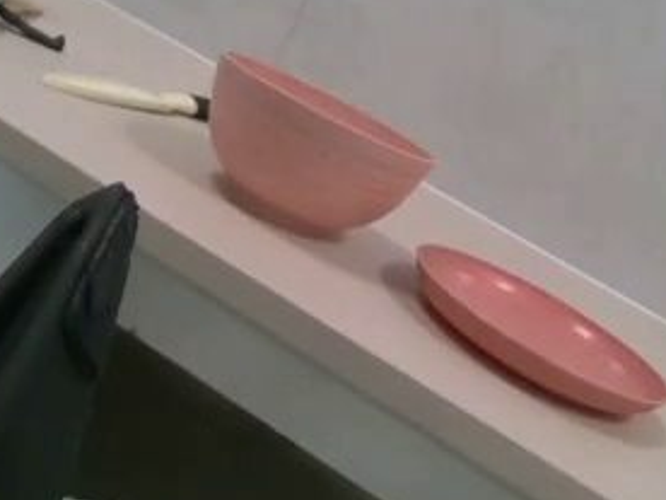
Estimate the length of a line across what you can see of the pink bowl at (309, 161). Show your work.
Physical span ≈ 11.9 cm
Edge pixels: (210, 109), (393, 206)
Apparent span = √((393 - 210)² + (206 - 109)²) = 207 px
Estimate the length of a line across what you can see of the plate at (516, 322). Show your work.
Physical span ≈ 15.4 cm
Edge pixels: (418, 259), (651, 410)
Apparent span = √((651 - 418)² + (410 - 259)²) = 278 px
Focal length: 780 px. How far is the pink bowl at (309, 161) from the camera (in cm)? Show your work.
Depth = focal length · physical span / apparent span = 780 · 11.9 / 207 = 44.8 cm
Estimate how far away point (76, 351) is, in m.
0.096
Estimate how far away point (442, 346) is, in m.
0.392
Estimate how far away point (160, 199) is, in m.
0.391
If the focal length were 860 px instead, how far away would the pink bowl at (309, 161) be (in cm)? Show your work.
Depth = focal length · physical span / apparent span = 860 · 11.9 / 207 = 49.4 cm
